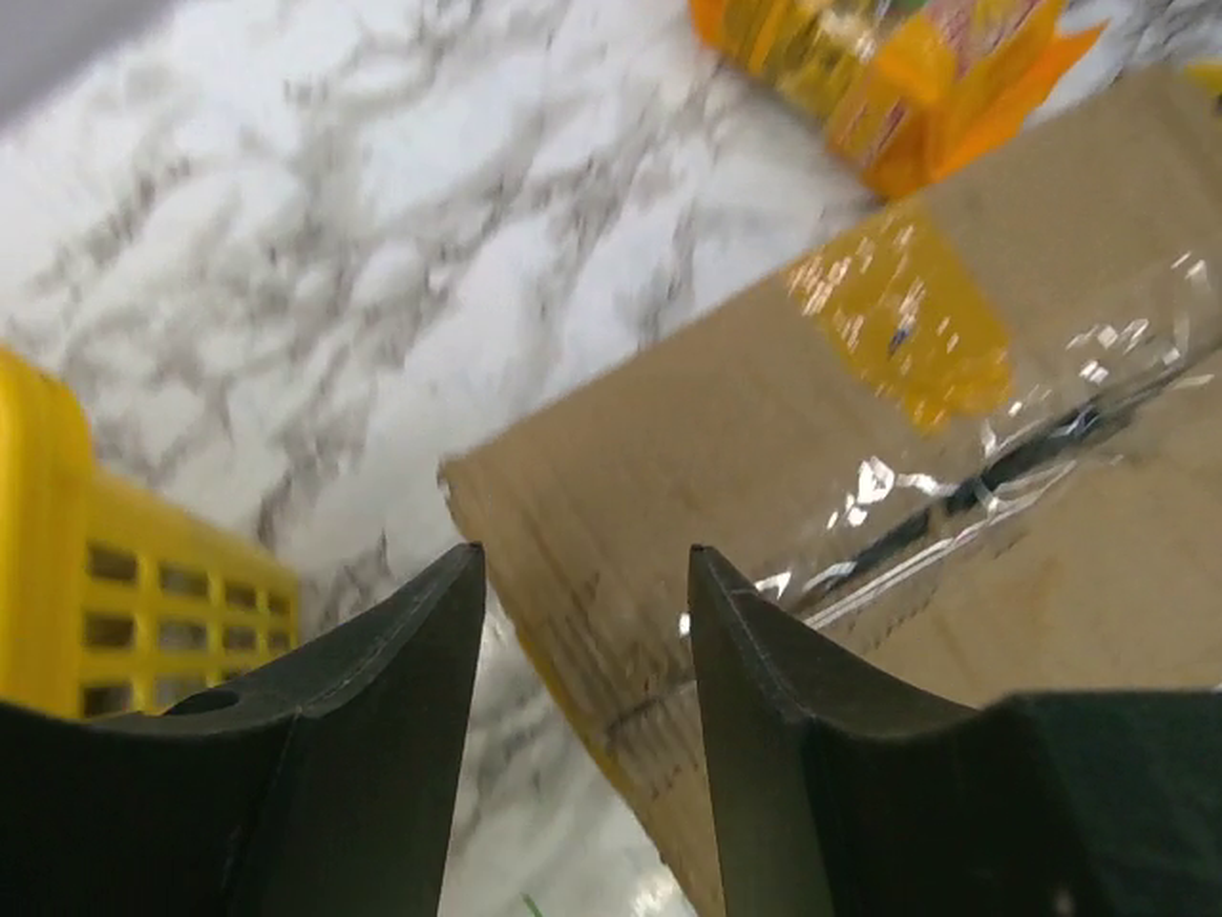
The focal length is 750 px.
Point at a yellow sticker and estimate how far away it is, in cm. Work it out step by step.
Pixel: (888, 291)
Edge pixels: (846, 233), (969, 415)
Span in the image = sqrt((969 - 846)^2 + (415 - 233)^2) = 220 px
True span ≈ 6.0 cm
Distance = focal length * true span / span in the image = 750 * 6.0 / 220 = 20.5 cm
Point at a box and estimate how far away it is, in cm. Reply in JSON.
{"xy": [1045, 281], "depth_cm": 20.9}
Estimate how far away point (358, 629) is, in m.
0.100
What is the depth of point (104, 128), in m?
0.385
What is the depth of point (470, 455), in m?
0.192
